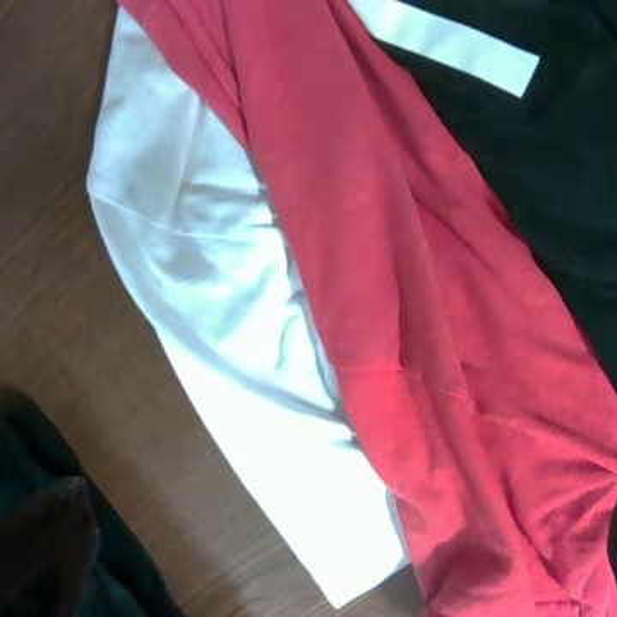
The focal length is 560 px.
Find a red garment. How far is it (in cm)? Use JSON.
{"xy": [503, 443], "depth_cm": 22.5}
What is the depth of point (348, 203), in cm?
21.6
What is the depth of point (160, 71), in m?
0.225
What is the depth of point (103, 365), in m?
0.256
